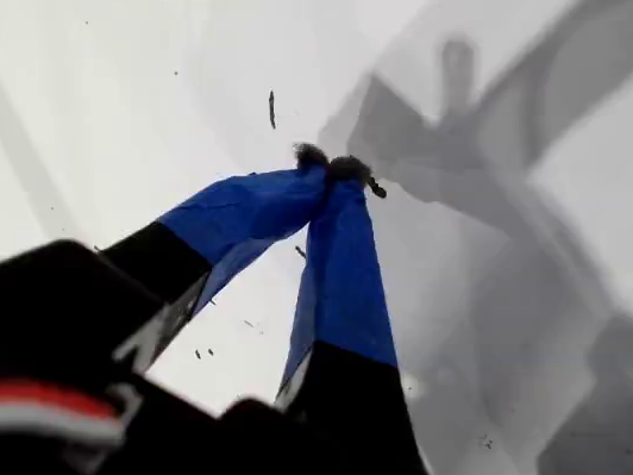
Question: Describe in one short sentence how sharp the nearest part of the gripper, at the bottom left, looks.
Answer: The nearest part of the gripper is dark and out of focus.

Question: depth of the bare white table at column 85, row 87
Give it in millimeters.
Answer: 261 mm.

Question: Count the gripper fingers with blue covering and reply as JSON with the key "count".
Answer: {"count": 2}

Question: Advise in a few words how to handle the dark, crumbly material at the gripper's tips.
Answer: Grip gently to avoid shedding crumbs.

Question: What's the as-the-crow-flies distance from point column 478, row 441 to the bare white table at column 85, row 87 in millimeters?
Answer: roughly 215 mm

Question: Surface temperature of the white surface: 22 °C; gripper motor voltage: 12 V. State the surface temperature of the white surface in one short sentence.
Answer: The white surface is at 22 °C.

Question: Depth-wise, point column 487, row 111 or point column 246, row 118: which comes first?
Answer: Should be point column 487, row 111.

